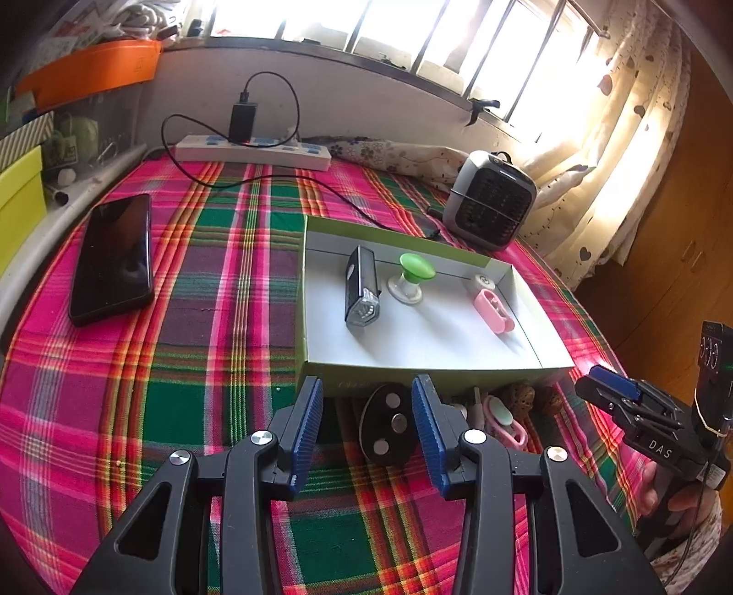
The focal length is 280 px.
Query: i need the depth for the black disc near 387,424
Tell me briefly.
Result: Maybe 14.1 cm.
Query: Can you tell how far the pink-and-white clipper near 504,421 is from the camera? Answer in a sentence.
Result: The pink-and-white clipper near 504,421 sits about 16.0 cm away.
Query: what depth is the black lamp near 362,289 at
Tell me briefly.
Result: Around 19.2 cm.
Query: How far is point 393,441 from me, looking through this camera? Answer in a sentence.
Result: I'd say 13.9 cm.
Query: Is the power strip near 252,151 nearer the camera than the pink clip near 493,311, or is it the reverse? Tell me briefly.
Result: The pink clip, I think.
